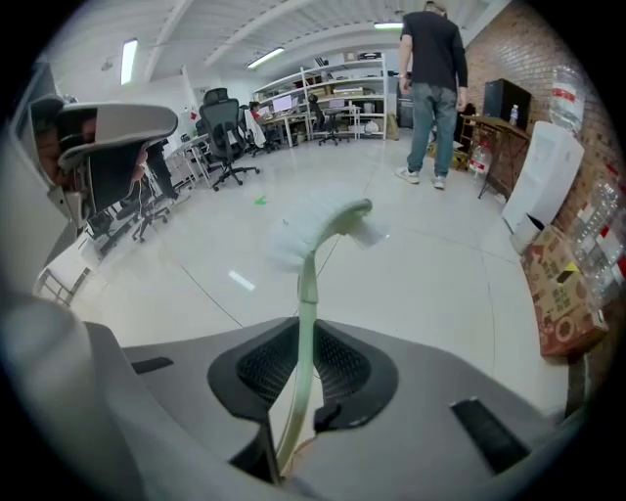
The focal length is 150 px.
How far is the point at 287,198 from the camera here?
1.211 m

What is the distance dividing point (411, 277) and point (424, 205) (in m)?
0.667

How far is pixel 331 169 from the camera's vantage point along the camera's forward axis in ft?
5.197

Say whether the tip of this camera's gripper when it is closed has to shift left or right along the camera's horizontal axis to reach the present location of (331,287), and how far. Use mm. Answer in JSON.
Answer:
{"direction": "right", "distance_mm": 93}

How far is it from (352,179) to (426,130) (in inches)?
30.59

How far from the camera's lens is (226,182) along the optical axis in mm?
1948

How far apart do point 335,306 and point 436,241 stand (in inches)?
25.95

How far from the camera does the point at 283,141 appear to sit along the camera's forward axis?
12.674 feet

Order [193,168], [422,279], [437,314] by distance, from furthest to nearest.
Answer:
[193,168] > [422,279] > [437,314]

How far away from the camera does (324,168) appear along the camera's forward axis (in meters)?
1.632

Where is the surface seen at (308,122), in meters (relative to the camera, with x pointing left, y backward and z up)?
(0.046, -3.384, 3.353)

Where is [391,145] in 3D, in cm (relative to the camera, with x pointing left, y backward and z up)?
(-162.2, -240.3, 198.7)

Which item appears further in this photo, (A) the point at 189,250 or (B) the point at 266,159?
(B) the point at 266,159

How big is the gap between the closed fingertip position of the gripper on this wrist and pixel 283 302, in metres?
0.513

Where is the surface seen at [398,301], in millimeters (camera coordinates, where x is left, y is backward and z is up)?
(-340, -500, -219)

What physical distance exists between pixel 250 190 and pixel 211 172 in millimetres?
2279

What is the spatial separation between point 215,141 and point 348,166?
1581 millimetres

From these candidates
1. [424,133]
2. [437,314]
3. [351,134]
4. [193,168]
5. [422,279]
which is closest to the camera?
[437,314]

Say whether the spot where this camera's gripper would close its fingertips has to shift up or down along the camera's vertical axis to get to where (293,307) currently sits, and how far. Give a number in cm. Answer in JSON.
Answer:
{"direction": "down", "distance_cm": 19.4}

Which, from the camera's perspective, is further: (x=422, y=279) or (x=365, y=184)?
(x=365, y=184)

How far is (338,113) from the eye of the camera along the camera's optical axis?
2830mm

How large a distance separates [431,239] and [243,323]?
1.011m

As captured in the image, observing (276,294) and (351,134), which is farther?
(351,134)

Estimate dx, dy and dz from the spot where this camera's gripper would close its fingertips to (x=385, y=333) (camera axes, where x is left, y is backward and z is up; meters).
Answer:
(-0.267, -0.326, -0.250)

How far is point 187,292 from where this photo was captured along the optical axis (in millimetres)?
662

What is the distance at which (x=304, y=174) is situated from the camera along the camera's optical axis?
1.576 meters

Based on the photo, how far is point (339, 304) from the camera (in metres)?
0.536
